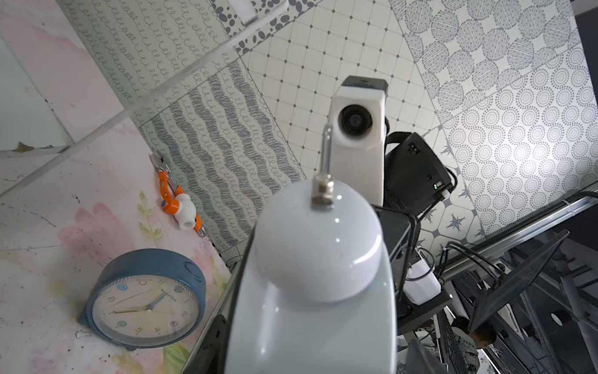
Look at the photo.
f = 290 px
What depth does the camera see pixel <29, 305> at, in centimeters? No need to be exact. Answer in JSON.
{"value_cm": 31}

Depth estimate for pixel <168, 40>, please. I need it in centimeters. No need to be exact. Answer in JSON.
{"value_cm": 69}

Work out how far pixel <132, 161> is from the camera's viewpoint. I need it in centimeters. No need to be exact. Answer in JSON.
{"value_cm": 58}

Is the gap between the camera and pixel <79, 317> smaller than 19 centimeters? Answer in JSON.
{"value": false}

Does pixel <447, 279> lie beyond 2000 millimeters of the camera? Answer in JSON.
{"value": false}

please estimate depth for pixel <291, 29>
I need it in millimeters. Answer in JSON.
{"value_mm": 664}

